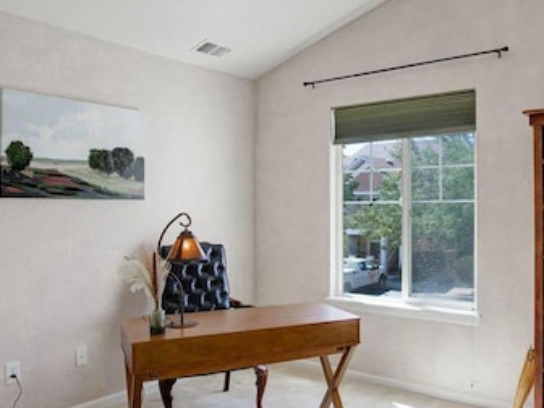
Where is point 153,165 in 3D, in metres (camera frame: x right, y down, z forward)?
(-0.79, -0.26, 3.88)

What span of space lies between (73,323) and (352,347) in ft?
5.81

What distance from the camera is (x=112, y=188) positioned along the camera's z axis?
3615 millimetres

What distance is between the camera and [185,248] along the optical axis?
2.55 metres

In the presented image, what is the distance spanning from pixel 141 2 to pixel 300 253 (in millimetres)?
2057

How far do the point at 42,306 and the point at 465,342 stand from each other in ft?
8.38

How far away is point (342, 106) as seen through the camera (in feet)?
13.1

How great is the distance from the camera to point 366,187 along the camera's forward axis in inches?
157

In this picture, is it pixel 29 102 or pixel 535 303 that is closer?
pixel 535 303

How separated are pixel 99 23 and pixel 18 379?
2.10 m

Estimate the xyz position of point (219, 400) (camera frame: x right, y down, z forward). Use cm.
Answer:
(-33, 129, 357)

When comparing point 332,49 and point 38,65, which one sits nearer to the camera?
point 38,65

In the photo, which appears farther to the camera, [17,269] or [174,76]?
[174,76]

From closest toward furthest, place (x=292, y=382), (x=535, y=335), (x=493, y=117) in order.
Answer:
1. (x=535, y=335)
2. (x=493, y=117)
3. (x=292, y=382)

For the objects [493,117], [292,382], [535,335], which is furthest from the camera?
[292,382]

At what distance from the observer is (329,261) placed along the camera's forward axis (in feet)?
13.4

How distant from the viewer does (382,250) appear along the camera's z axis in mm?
3894

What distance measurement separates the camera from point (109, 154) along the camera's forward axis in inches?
142

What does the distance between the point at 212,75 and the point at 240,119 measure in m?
0.41

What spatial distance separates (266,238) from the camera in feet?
14.7

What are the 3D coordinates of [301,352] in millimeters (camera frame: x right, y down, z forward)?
(151, 717, 2582)

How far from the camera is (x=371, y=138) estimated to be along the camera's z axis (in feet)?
12.5

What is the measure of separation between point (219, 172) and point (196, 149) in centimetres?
27
